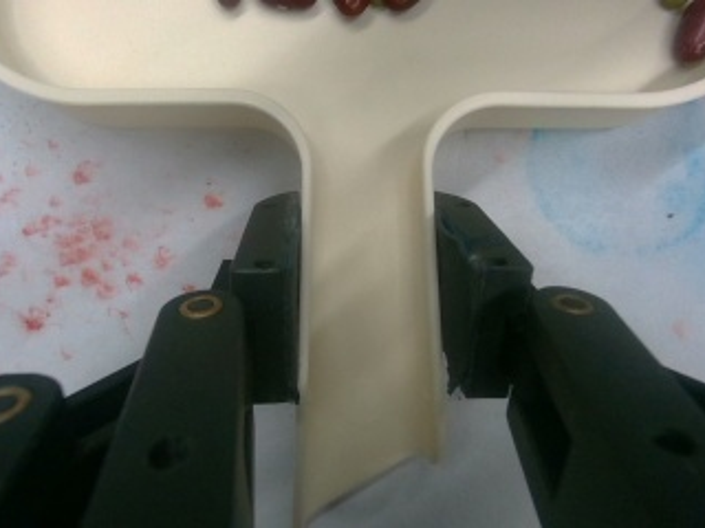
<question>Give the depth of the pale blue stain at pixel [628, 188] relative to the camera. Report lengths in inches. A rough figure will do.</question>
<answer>5 in.</answer>
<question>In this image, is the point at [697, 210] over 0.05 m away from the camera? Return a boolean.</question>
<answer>True</answer>
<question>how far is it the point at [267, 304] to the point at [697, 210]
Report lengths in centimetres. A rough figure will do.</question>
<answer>11 cm.</answer>
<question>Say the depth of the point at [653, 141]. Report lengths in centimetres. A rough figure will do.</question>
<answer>12 cm.</answer>
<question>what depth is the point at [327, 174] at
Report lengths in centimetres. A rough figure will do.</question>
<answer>11 cm.</answer>
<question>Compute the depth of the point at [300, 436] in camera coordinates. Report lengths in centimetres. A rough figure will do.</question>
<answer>9 cm.</answer>
